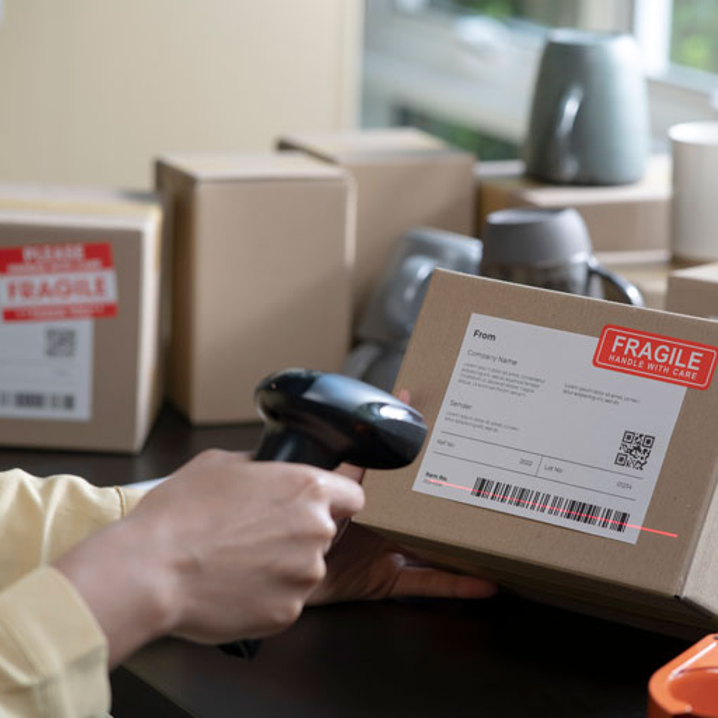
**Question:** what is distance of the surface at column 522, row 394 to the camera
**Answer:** It's roughly 41.1 inches from the lens.

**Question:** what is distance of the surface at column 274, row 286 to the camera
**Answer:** It's roughly 57.1 inches from the lens.

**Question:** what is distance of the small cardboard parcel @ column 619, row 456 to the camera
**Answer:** It's roughly 40.0 inches from the lens.

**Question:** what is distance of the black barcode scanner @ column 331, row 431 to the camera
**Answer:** It's roughly 38.1 inches from the lens.

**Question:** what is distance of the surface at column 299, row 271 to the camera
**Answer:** It's roughly 57.3 inches from the lens.

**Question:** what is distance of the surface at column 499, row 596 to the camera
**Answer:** It's roughly 45.1 inches from the lens.

